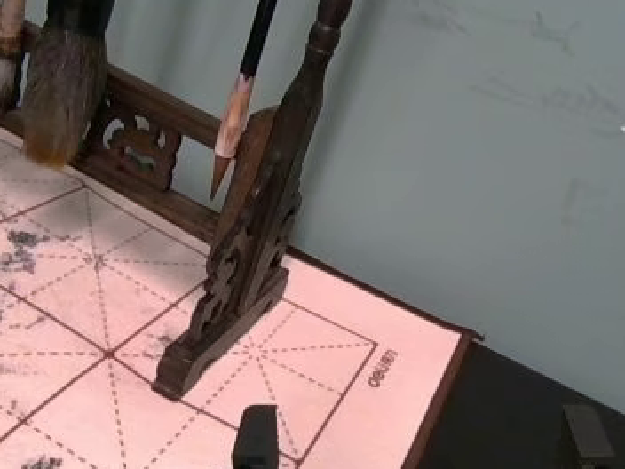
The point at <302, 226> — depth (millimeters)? 453 millimeters.
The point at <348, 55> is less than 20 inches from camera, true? Yes.
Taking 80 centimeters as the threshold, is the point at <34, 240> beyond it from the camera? No.
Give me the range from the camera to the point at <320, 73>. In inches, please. 11.3 inches.
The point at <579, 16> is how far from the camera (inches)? 13.5 inches.
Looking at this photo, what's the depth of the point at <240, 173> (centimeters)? 31.2 centimeters.
